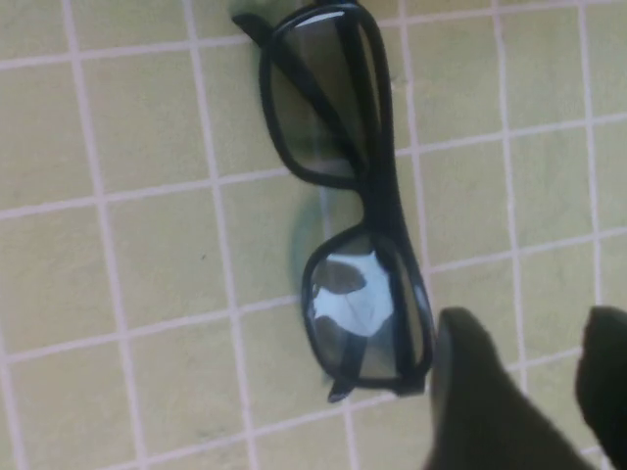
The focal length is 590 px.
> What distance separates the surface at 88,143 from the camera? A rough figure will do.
Roughly 8 inches from the viewpoint.
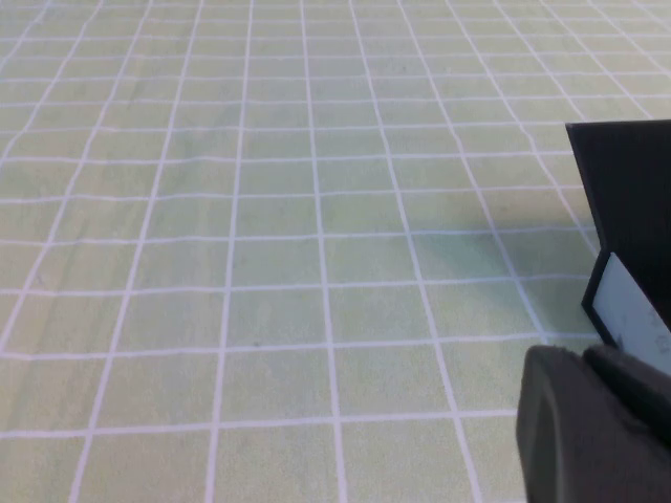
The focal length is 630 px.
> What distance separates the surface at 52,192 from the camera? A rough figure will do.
Roughly 15 inches from the viewpoint.
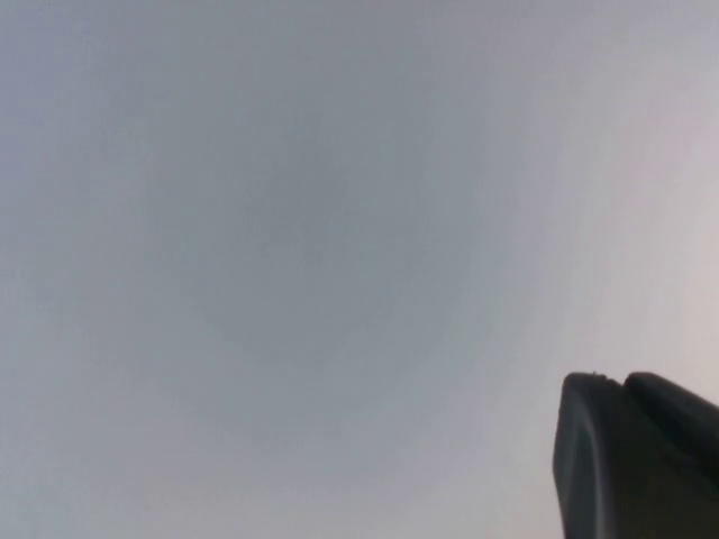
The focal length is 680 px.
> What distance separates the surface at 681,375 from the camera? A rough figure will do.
Roughly 13 inches from the viewpoint.
